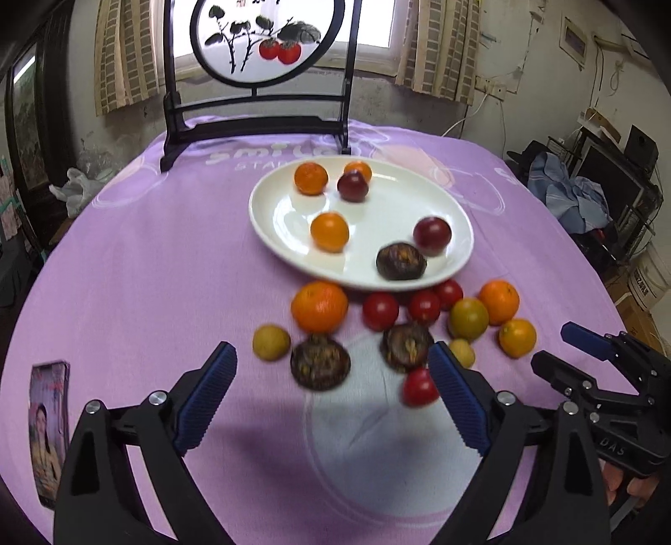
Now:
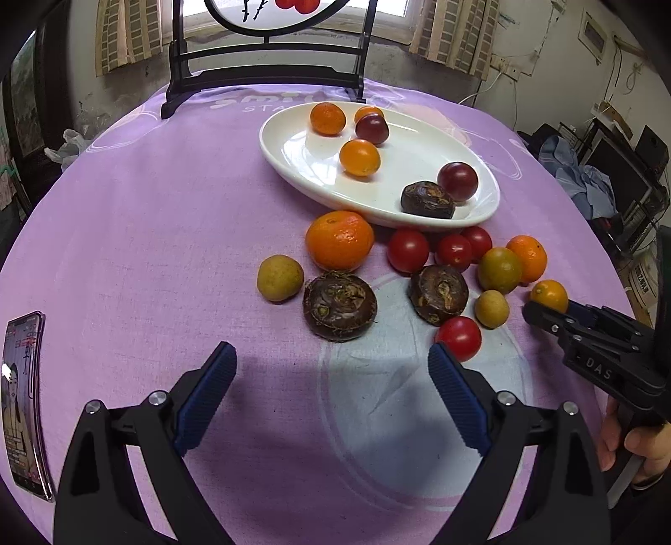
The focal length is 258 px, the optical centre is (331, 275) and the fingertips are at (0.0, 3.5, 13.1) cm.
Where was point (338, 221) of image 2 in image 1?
[316, 293]
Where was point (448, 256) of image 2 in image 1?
[417, 313]
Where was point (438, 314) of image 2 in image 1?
[404, 366]
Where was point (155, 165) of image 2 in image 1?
[159, 228]
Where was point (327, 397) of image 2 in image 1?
[311, 436]
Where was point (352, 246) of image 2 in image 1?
[328, 315]
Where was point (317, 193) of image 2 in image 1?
[299, 266]
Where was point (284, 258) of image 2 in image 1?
[273, 328]
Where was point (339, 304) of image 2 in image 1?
[318, 364]
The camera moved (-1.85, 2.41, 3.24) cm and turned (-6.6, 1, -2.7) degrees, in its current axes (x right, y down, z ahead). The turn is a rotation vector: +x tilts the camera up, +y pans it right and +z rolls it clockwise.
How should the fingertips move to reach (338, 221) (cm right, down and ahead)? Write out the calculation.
In image 1: (316, 293)
Lens distortion: small
With the camera's turn undone = (316, 293) rotated by (6.6, -1, 2.7) degrees = (311, 262)
Parallax in y = 262 - 221 = 41 px
Pixels from centre = 262 - 275 = -13 px
Depth = (focal length × move down - pixels from centre × move ahead) / parallax = (258 × 2.41 - (-13) × 3.24) / 41 = (621.78 - (-42.12)) / 41 = 663.9 / 41 = 16.2 cm
Right of the camera = (x - centre x) × depth / focal length = (338 - 331) × 16.2 / 258 = 0.4 cm
Down from the camera = (y - centre y) × depth / focal length = (221 - 275) × 16.2 / 258 = -3.4 cm
From the fingertips = (right, down, depth) - fingertips = (0.4, -3.4, 16.2) - (0.0, 3.5, 13.1) = (0.4, -6.9, 3.1) cm
Would the fingertips close on that exact spot? no
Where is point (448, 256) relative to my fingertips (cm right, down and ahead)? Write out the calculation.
In image 1: (417, 313)
Lens distortion: too large to triangulate
Depth ≈ 17.1 cm
Right of the camera ≈ 8.4 cm
Down from the camera ≈ -1.4 cm
From the fingertips = (right, down, depth) - fingertips = (8.4, -1.4, 17.1) - (0.0, 3.5, 13.1) = (8.4, -4.9, 4.0) cm
Would the fingertips close on that exact spot? no
